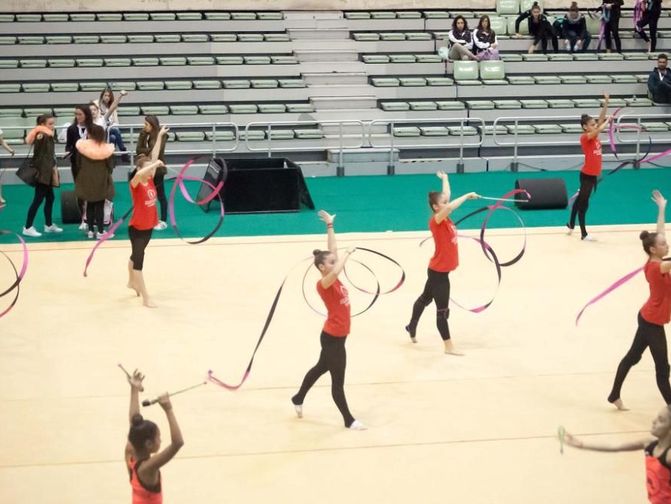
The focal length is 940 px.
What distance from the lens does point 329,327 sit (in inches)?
267

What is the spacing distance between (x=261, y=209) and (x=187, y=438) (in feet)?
27.6

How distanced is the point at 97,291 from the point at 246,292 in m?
1.67

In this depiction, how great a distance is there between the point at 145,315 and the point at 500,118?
1087 cm

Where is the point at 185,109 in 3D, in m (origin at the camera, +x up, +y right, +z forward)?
(3.04, -3.22, 20.09)

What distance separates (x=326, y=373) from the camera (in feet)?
27.3

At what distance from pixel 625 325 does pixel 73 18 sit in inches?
674

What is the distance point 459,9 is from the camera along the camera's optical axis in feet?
80.4

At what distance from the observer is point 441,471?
20.7ft

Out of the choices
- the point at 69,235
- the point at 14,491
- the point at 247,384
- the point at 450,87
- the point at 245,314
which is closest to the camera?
the point at 14,491

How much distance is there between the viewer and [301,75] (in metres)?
21.8

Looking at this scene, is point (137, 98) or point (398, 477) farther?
point (137, 98)

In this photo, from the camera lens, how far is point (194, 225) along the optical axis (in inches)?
553

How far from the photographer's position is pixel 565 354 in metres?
8.55

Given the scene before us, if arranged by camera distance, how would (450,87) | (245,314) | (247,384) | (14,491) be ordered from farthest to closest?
(450,87), (245,314), (247,384), (14,491)

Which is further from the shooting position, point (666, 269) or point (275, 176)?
point (275, 176)

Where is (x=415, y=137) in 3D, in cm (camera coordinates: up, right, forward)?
(243, 170, 1986)

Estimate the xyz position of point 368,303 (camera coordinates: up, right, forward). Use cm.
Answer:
(-55, 35, 1012)

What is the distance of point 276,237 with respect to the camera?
12983mm

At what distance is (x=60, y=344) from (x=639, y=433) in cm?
521

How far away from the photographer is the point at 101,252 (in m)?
12.2

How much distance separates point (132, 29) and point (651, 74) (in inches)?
475

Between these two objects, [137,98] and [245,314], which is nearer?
[245,314]
